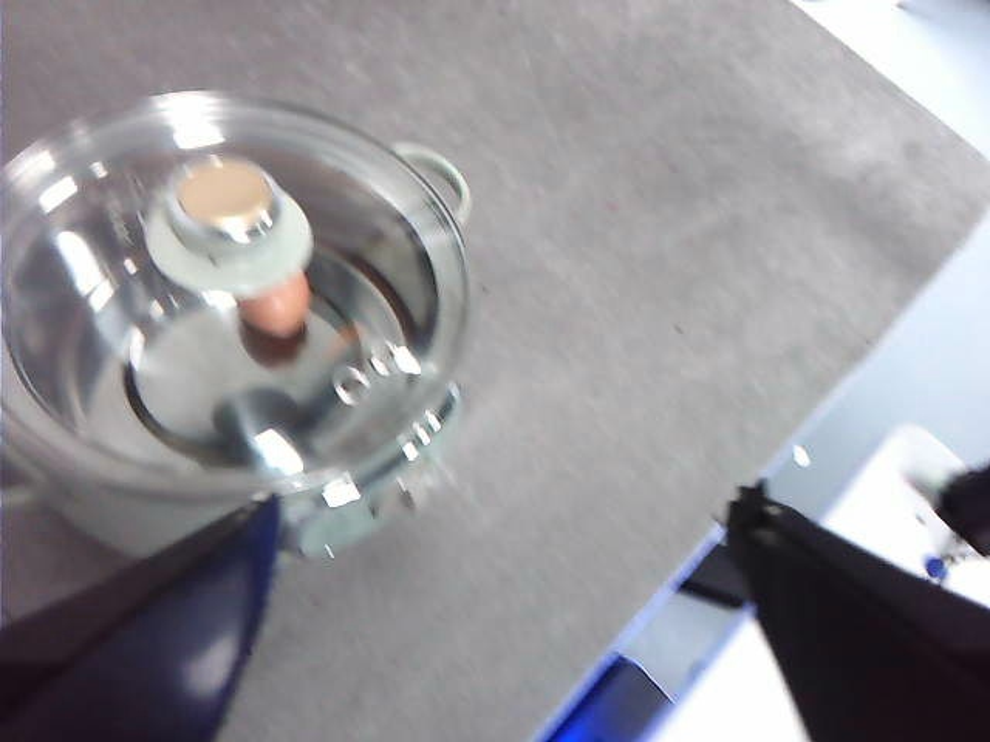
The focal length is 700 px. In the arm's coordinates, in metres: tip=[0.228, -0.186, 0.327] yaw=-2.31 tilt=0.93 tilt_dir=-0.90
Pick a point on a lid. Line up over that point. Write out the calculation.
Lid: pixel (166, 223)
Spot straight below the gripper: (390, 713)
Error right in the image ≈ -0.123 m
Error up in the image ≈ 0.169 m
Image right, in the arm's axes = (cos(yaw), sin(yaw)) = (cos(-2.31), sin(-2.31)) = (-0.674, -0.739)
Image up, in the arm's axes = (-sin(yaw), cos(yaw)) = (0.739, -0.674)
Move = error right × image right + error up × image up = -0.123 × (-0.674, -0.739) + 0.169 × (0.739, -0.674) = (0.208, -0.023) m
Target = tip + move = (0.228, -0.186) + (0.208, -0.023) = (0.436, -0.209) m
Length of the move = √(0.208² + (-0.023)²) = 0.209 m
Lined up to begin with (within 0.02 m)? 0.209 ≥ 0.02, so no
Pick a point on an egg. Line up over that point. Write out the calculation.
Egg: pixel (276, 313)
Spot straight below the gripper: (390, 713)
Error right in the image ≈ -0.083 m
Error up in the image ≈ 0.172 m
Image right, in the arm's axes = (cos(yaw), sin(yaw)) = (cos(-2.31), sin(-2.31)) = (-0.674, -0.739)
Image up, in the arm's axes = (-sin(yaw), cos(yaw)) = (0.739, -0.674)
Move = error right × image right + error up × image up = -0.083 × (-0.674, -0.739) + 0.172 × (0.739, -0.674) = (0.183, -0.055) m
Target = tip + move = (0.228, -0.186) + (0.183, -0.055) = (0.411, -0.241) m
Length of the move = √(0.183² + (-0.055)²) = 0.191 m
Lined up to begin with (within 0.02 m)? 0.191 ≥ 0.02, so no
